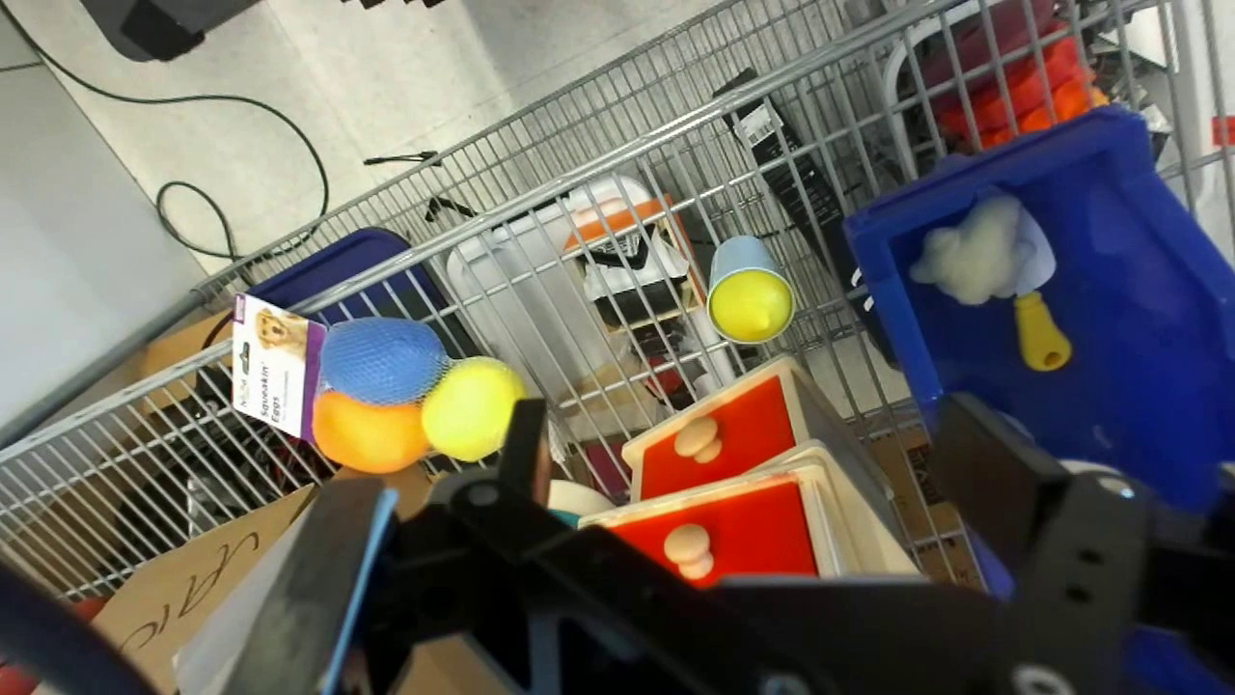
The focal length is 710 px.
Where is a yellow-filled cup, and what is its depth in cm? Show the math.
Location: (750, 305)
Endpoints: (709, 290), (792, 290)
Span in pixels = 792 - 709 = 83 px
Physical span: about 4.6 cm
Depth = focal length * physical span / span in pixels = 710 * 4.6 / 83 = 39.3 cm
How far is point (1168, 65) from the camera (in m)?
0.758
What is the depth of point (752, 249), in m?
0.428
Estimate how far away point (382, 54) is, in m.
1.104
